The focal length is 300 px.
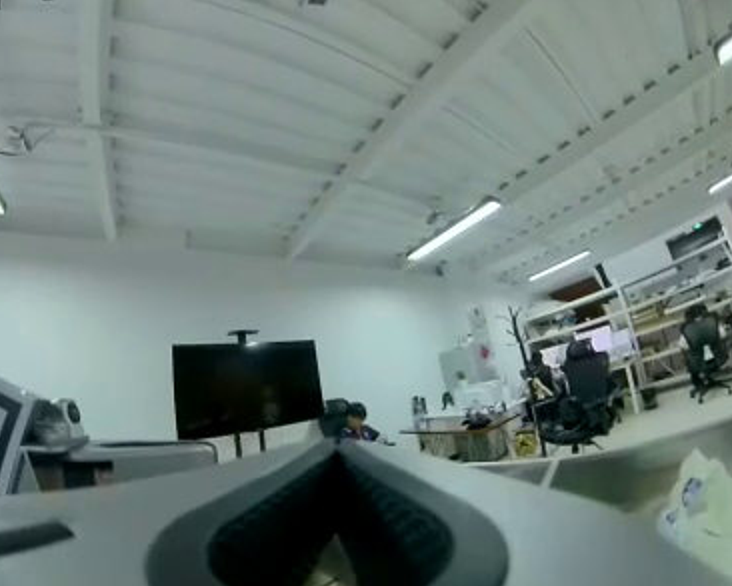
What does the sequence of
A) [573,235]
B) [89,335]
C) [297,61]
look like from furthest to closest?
[573,235] > [89,335] > [297,61]

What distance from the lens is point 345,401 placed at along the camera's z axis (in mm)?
3060

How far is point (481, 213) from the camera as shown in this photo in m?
2.69

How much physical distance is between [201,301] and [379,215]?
2.05m

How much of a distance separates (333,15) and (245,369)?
2585mm

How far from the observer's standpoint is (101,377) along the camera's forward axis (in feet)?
6.62

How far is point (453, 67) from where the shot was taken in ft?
5.19

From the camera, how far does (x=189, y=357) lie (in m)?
2.21

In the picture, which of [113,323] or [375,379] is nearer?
[113,323]

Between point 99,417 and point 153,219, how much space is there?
6.232 ft

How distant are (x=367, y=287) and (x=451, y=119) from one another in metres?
2.25

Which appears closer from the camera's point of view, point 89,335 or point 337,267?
point 89,335

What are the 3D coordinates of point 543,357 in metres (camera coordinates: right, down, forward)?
(2.922, 1.053, 4.640)

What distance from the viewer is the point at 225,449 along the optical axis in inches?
95.27

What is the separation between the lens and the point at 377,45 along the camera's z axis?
1.50 meters

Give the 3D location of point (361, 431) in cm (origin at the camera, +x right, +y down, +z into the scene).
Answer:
(-3.4, 132.8, 278.1)

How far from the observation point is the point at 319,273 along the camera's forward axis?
356.7 cm

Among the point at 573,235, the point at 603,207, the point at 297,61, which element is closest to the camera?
the point at 297,61

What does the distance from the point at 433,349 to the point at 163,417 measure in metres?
3.27

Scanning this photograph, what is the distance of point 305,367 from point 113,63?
8.781ft

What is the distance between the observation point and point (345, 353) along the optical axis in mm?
3365

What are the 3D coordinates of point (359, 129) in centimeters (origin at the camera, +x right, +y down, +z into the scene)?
(-3.7, -122.7, 209.9)

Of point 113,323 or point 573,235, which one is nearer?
point 113,323
